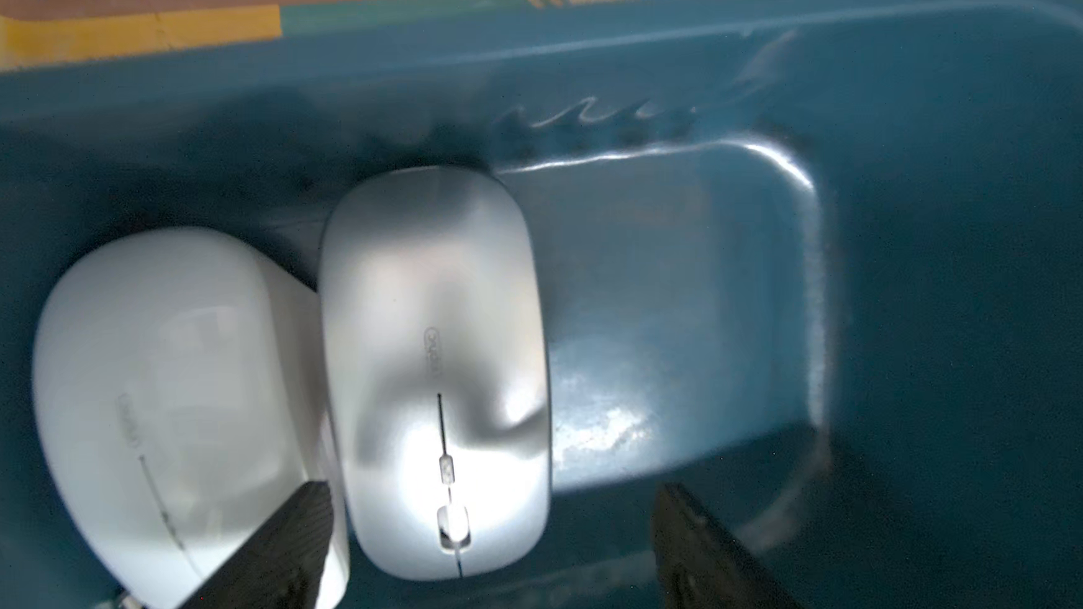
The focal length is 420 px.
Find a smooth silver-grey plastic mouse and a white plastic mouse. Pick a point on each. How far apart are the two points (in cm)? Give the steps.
Smooth silver-grey plastic mouse: at (426, 278), depth ≈ 9.7 cm
White plastic mouse: at (178, 378), depth ≈ 8.5 cm
Offset across the image ≈ 5.2 cm
Depth offset = 9.7 − 8.5 = 1.2 cm
Straight-line distance = √(offset across the image² + depth offset²) = √(5.2² + 1.2²) = 5.3 cm
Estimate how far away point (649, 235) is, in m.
0.125
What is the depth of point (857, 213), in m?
0.121
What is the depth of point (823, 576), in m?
0.137
